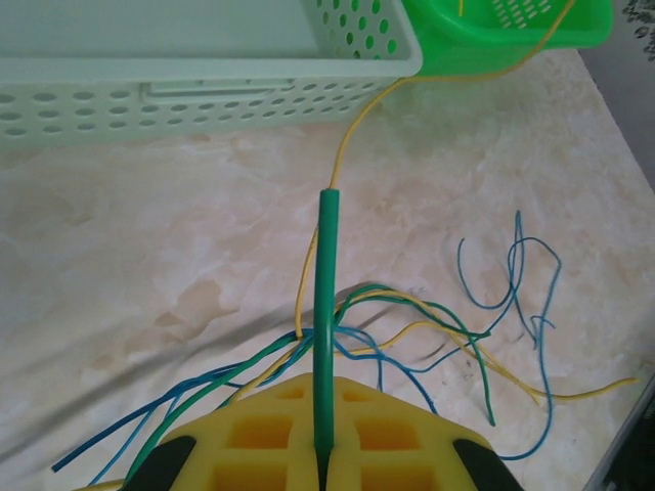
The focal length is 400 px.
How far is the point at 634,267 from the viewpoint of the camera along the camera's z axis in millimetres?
454

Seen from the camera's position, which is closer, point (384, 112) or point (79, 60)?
point (79, 60)

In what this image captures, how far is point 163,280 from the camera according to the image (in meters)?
0.224

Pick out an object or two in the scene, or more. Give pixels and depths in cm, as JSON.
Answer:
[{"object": "pale marbled tabletop", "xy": [154, 225], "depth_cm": 22.9}]

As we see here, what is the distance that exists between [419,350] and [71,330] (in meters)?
0.218

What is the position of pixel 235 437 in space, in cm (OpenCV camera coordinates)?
(-1.5, 3.2, 6.9)

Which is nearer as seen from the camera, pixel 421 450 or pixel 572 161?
pixel 421 450

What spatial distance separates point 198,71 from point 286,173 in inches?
4.35

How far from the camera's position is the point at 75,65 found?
0.492ft

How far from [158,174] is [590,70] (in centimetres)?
64.9

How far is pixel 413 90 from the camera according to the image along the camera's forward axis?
35.9cm

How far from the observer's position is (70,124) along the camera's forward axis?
193 mm

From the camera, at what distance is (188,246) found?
23.5 centimetres

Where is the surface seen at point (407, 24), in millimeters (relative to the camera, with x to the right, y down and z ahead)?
(54, -140, 248)

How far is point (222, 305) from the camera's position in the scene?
0.235 m

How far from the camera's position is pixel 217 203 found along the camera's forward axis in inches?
9.81

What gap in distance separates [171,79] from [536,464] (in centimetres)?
36.5

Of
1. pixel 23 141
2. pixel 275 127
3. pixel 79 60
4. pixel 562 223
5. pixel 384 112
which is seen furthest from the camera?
pixel 562 223
